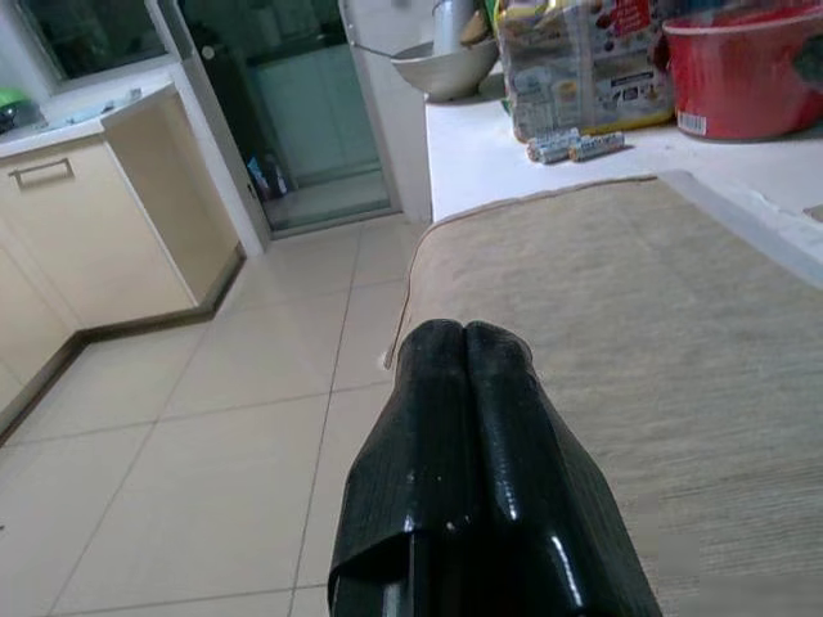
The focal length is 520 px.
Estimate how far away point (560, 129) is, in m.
0.490
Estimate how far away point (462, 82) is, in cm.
68.6
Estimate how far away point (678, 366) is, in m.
0.222
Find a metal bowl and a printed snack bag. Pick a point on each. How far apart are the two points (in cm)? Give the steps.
Metal bowl: pixel (450, 76), depth ≈ 67.7 cm
Printed snack bag: pixel (581, 58), depth ≈ 45.0 cm
Offset across the image ≈ 13.2 cm
Depth offset = 67.7 - 45.0 = 22.7 cm
Total distance = √(offset across the image² + depth offset²) = √(13.2² + 22.7²) = 26.3 cm
